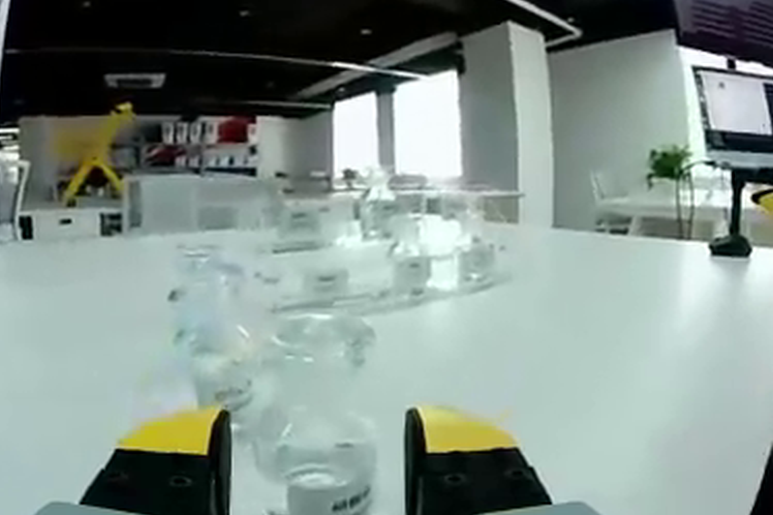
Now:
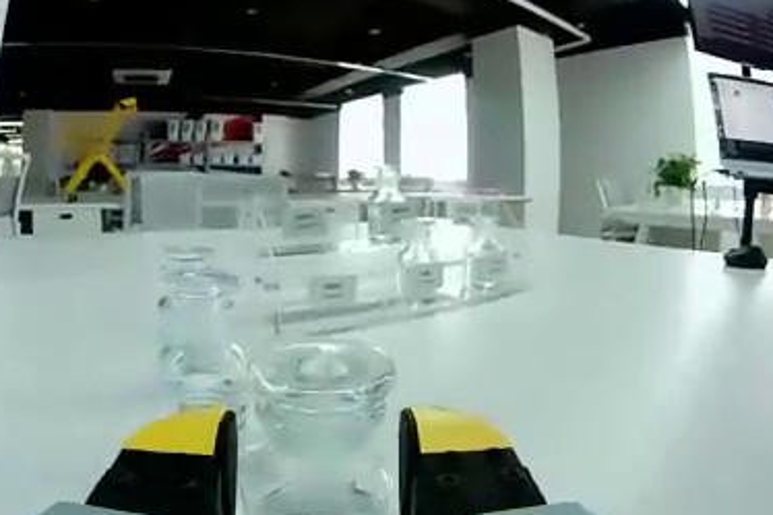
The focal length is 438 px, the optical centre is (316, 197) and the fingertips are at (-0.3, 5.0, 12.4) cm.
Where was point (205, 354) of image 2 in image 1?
[215, 336]
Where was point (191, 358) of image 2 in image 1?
[203, 340]
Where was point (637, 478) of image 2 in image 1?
[626, 465]
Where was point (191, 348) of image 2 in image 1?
[203, 331]
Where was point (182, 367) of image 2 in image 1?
[195, 348]
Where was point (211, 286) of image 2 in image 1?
[220, 276]
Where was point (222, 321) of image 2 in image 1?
[229, 308]
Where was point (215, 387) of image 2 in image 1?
[224, 366]
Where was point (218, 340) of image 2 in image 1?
[226, 324]
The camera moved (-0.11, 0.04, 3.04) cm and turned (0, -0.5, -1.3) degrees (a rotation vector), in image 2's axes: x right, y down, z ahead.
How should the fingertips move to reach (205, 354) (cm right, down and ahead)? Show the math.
In image 1: (215, 336)
Lens distortion: small
Without the rotation = (215, 336) rotated by (0, 0.5, 1.3) degrees = (216, 333)
Shift in y = 333 − 354 = -21 px
Pixels from centre = 333 − 197 = 136 px
Depth = (focal length × move down − pixels from centre × move ahead) ÷ shift = (438 × 0.04 − 136 × 3.04) ÷ (-21) = (17.52 − 413.44) ÷ (-21) = -395.92 ÷ (-21) = 18.9 cm
Right of the camera ≈ -5.1 cm
Down from the camera ≈ 7.3 cm
Offset = (right, down, depth) − fingertips = (-5.1, 7.3, 18.9) − (-0.3, 5.0, 12.4) = (-4.8, 2.3, 6.5) cm
Would closing now pinch that exact spot? no
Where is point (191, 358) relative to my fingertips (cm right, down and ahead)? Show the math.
In image 1: (203, 340)
Lens distortion: too large to triangulate
Estimated depth ≈ 18.5 cm
Right of the camera ≈ -5.7 cm
Down from the camera ≈ 7.4 cm
Offset = (right, down, depth) − fingertips = (-5.7, 7.4, 18.5) − (-0.3, 5.0, 12.4) = (-5.4, 2.4, 6.1) cm
Would closing now pinch that exact spot? no
